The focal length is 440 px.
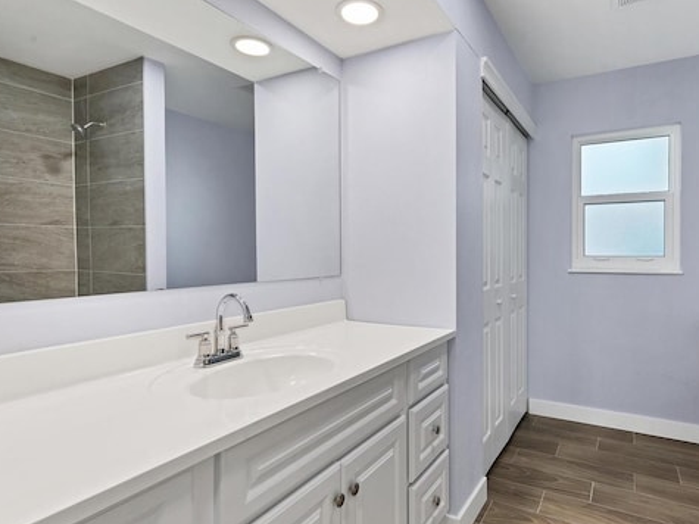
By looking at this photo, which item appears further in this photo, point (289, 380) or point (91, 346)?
point (289, 380)

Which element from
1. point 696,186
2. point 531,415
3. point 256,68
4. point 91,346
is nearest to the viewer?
point 91,346

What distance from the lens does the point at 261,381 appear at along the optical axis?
141 centimetres

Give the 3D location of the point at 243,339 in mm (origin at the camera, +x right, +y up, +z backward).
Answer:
(-367, -275, -1593)

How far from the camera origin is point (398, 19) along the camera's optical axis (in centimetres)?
172

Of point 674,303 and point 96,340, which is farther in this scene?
point 674,303

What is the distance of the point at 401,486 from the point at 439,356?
1.62 ft

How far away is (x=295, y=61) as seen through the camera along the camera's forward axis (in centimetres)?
186

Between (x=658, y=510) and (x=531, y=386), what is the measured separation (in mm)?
1267

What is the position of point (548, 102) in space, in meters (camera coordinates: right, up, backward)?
(1.43, 1.14, -3.08)

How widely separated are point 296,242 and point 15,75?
1.02 metres

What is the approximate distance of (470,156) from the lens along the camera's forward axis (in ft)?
6.27

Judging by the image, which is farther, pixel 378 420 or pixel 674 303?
pixel 674 303

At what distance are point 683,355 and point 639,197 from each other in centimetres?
105

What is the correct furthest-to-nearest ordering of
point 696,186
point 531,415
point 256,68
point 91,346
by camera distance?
point 531,415, point 696,186, point 256,68, point 91,346

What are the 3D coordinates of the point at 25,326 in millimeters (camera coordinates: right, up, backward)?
(-760, -154, -1120)

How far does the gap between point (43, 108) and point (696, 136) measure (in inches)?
127

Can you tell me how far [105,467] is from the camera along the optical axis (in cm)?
67

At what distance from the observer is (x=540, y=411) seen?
308 centimetres

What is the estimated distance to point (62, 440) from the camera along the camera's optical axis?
79 cm

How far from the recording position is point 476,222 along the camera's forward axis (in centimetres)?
198

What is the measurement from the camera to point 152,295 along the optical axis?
1.39m

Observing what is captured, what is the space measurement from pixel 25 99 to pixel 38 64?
0.35ft
